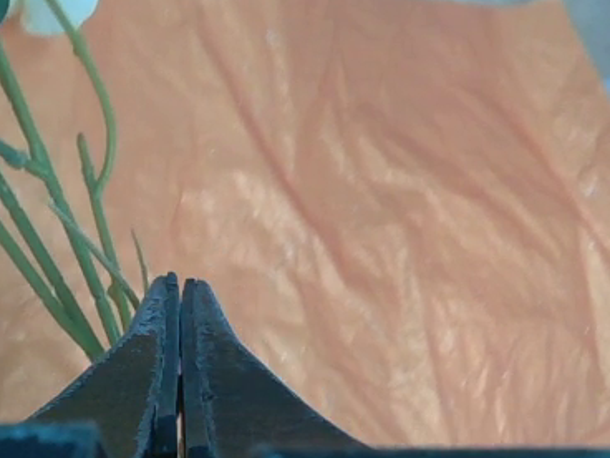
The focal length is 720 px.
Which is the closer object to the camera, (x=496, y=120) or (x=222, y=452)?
(x=222, y=452)

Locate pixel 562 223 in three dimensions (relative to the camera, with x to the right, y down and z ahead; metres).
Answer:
(0.136, -0.003, 0.413)

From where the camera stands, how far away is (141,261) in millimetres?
247

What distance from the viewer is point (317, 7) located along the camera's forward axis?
1.095 ft

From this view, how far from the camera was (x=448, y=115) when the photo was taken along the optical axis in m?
0.394

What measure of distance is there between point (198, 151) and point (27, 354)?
10.1 centimetres

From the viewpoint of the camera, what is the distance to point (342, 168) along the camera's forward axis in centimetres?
33.0

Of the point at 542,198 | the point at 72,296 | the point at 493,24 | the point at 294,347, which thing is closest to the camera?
the point at 72,296

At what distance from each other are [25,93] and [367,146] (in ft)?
0.557

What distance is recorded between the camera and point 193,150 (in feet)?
0.889

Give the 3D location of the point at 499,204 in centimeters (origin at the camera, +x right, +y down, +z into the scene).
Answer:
(9.9, -1.3, 39.2)

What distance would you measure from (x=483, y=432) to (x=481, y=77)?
0.638 ft

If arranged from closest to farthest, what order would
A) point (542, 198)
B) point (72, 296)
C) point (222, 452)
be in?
point (222, 452)
point (72, 296)
point (542, 198)

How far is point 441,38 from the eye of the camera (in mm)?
408

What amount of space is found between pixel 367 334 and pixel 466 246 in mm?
80

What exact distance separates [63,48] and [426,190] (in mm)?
194

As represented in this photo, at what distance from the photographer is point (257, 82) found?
30.0cm

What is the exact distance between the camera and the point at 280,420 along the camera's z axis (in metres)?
0.080

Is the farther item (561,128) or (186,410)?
(561,128)

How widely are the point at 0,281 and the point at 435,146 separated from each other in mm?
238

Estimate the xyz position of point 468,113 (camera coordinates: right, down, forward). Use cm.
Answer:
(8.6, -6.3, 40.7)

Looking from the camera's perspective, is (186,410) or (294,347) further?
(294,347)

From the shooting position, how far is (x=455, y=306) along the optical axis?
0.358 meters
